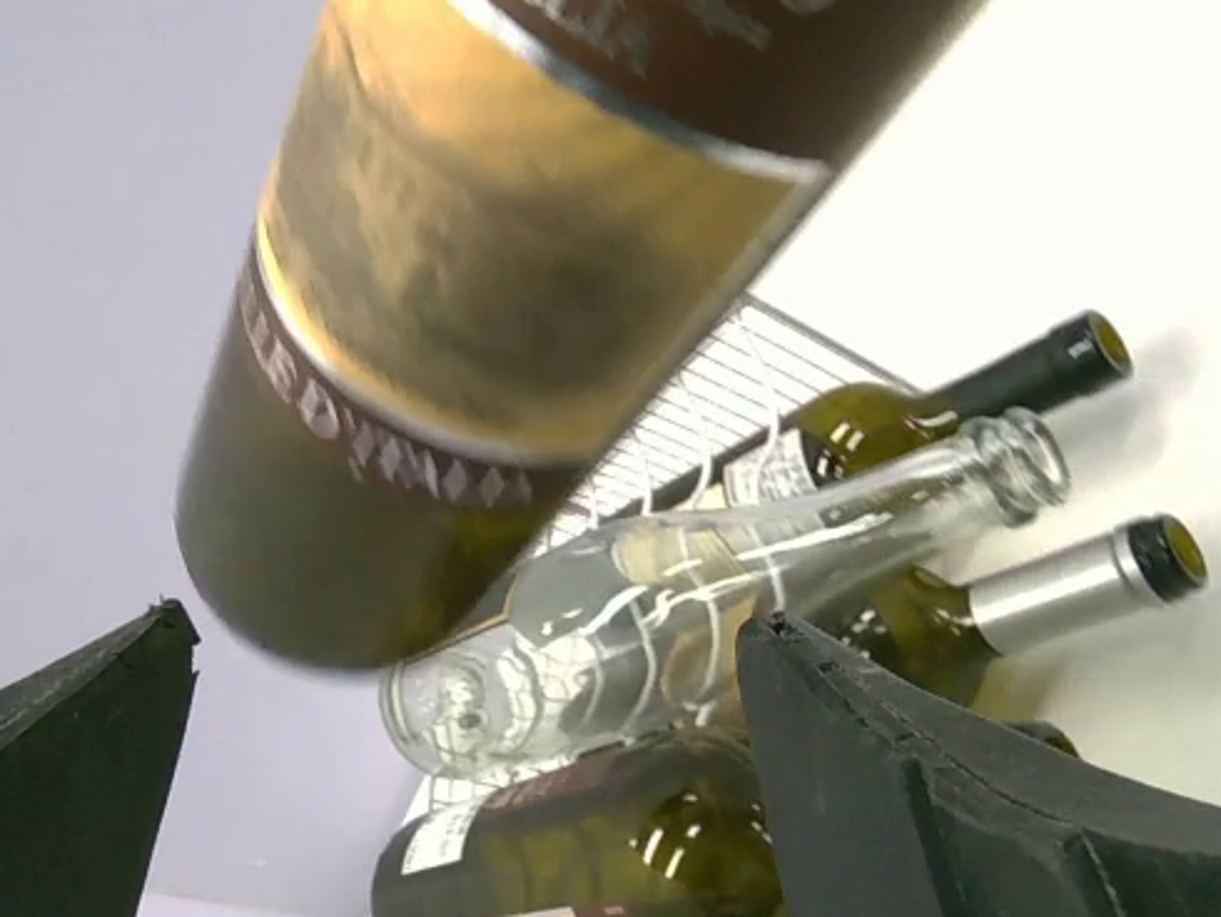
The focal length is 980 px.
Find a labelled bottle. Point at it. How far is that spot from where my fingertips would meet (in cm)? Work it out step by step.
Where the fingertips would meet: at (470, 633), depth ≈ 14.9 cm
Labelled bottle: at (863, 424), depth ≈ 41.6 cm
Forward = object depth - fingertip depth = 41.6 - 14.9 = 26.7 cm
Right of the fingertips ≈ 15.6 cm
Down from the fingertips ≈ -5.5 cm
Straight-line distance = √(forward² + right² + down²) = √(26.7² + 15.6² + (-5.5)²) = 31.4 cm
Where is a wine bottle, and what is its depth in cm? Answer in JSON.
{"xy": [619, 865], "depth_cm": 29.6}
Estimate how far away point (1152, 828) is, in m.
0.069
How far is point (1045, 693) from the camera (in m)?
0.376
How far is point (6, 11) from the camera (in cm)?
54.4
